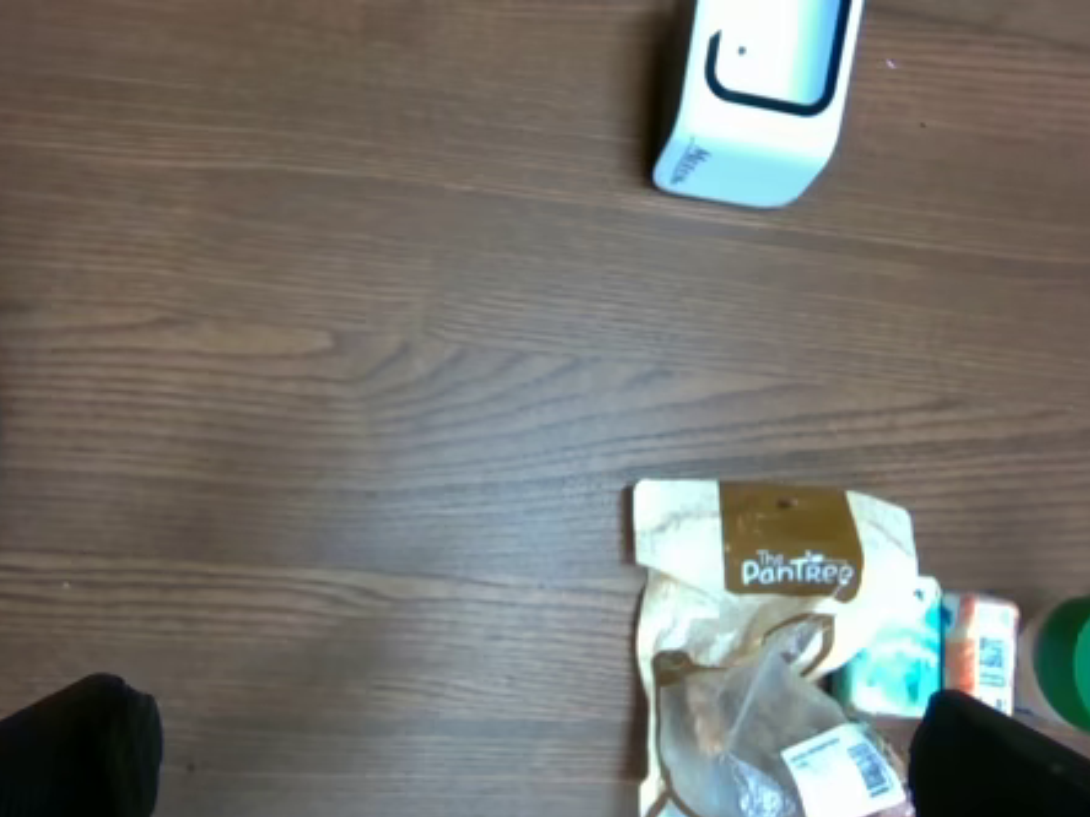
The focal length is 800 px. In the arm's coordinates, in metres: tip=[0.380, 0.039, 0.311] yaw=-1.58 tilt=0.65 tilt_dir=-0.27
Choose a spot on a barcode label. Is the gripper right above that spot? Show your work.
Barcode label: at (870, 764)
Spot straight below the gripper: (399, 614)
Error right in the image ≈ 0.220 m
Error up in the image ≈ -0.067 m
Image right, in the arm's axes = (cos(yaw), sin(yaw)) = (cos(-1.58), sin(-1.58)) = (-0.009, -1.000)
Image up, in the arm's axes = (-sin(yaw), cos(yaw)) = (1.000, -0.009)
Move = error right * image right + error up * image up = 0.220 * (-0.009, -1.000) + (-0.067) * (1.000, -0.009) = (-0.069, -0.219) m
Goal = tip + move = (0.380, 0.039) + (-0.069, -0.219) = (0.311, -0.180) m
Length of the move = sqrt((-0.069)^2 + (-0.219)^2) = 0.230 m
Lined up (within 0.02 m)? 0.230 >= 0.02, so no
